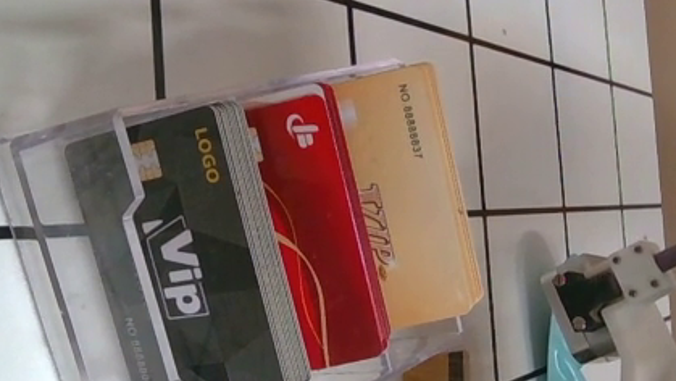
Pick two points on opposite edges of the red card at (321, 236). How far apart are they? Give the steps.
True span ≈ 8.7 cm
Edges: (288, 93), (351, 360)
Span in the image = √((351 − 288)² + (360 − 93)²) = 274 px
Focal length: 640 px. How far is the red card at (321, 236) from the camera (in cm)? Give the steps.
Depth = focal length × true span ÷ span in the image = 640 × 8.7 ÷ 274 = 20.3 cm
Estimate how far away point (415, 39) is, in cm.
33.0
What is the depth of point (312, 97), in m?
0.193
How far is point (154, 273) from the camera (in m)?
0.188
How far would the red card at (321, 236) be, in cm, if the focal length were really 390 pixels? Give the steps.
Depth = focal length × true span ÷ span in the image = 390 × 8.7 ÷ 274 = 12.4 cm
